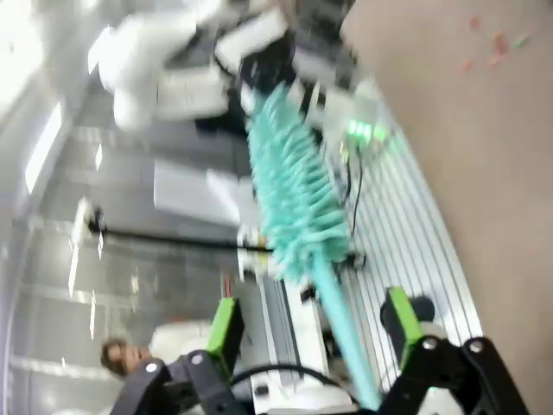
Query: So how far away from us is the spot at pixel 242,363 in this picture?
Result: 1.06 m
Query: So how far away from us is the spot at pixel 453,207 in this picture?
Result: 0.44 m
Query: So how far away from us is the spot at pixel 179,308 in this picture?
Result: 2.51 m
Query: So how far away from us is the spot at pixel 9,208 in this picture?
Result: 2.11 m
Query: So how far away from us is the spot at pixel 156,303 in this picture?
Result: 2.47 m
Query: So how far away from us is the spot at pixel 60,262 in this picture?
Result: 2.37 m
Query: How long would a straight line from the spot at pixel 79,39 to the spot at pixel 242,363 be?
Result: 3.85 m
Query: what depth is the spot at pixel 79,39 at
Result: 2.83 m
